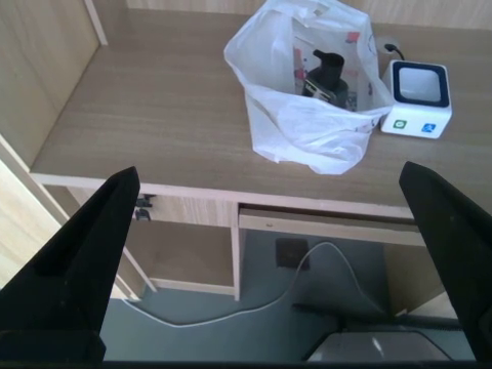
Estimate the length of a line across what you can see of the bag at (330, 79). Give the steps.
Physical size ≈ 21.6 cm
Edges: (246, 103), (377, 66)
Size in pixels = √((377 - 246)² + (103 - 66)²) = 136 px
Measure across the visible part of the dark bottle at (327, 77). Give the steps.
Physical size ≈ 5.0 cm
Edges: (309, 72), (345, 82)
Size in pixels = √((345 - 309)² + (82 - 72)²) = 37 px
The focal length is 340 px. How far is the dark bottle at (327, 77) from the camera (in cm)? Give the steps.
Distance = focal length × physical size / size in pixels = 340 × 5.0 / 37 = 45.9 cm
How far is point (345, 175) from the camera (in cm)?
50.0
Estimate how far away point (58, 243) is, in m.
0.09
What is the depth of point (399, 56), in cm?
65.5
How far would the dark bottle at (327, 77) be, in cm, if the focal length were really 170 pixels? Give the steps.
Distance = focal length × physical size / size in pixels = 170 × 5.0 / 37 = 23.0 cm
